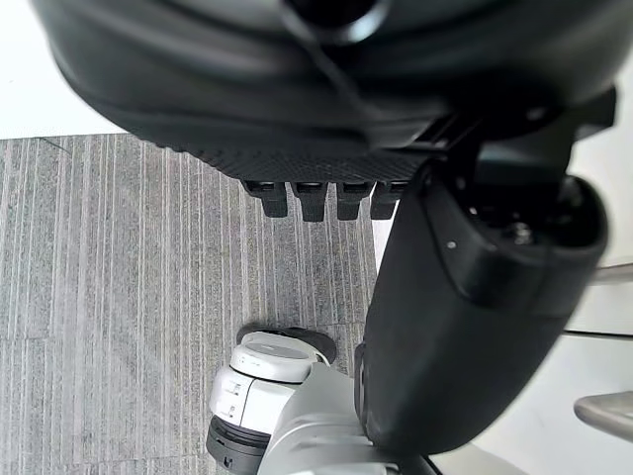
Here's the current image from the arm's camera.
### How far is pixel column 100, row 260 from where the picture was taken?
a: 614 millimeters b: 158 millimeters c: 311 millimeters
a: 614 millimeters

### What's the distance to pixel column 573, row 122 from the camera position?
a: 50 millimeters b: 105 millimeters
a: 50 millimeters

### which of pixel column 96, row 460 and pixel column 266, row 411 does the camera see from farther away
a: pixel column 266, row 411 b: pixel column 96, row 460
b: pixel column 96, row 460

### hey which is further back, pixel column 180, row 374 or pixel column 300, row 403
a: pixel column 180, row 374 b: pixel column 300, row 403
a: pixel column 180, row 374

